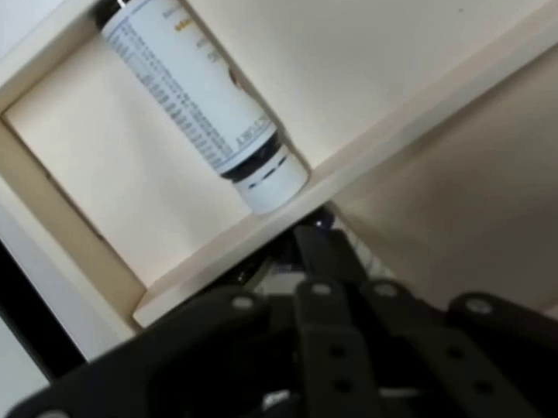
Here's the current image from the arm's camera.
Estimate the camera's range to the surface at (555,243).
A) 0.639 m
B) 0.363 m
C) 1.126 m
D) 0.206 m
D)
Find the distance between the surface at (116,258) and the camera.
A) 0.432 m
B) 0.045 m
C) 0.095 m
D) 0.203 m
D)
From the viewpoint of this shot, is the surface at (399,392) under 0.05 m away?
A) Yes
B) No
B)
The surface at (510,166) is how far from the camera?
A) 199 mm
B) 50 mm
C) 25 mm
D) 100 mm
A)
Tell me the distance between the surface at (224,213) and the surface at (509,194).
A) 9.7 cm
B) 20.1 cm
A)
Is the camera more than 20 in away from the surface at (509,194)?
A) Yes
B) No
B)
